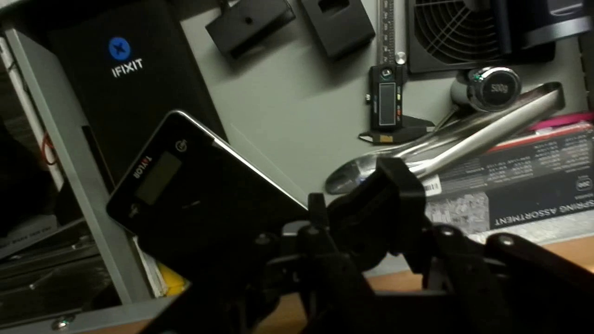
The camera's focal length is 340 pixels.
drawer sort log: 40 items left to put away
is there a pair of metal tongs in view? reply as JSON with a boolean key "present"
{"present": true}
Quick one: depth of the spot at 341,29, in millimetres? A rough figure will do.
292
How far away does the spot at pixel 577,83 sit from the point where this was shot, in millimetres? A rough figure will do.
317
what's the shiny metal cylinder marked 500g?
It's a 500 g calibration weight.
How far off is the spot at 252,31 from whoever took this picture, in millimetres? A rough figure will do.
314
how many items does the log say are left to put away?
40 items
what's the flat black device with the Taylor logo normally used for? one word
Weighing
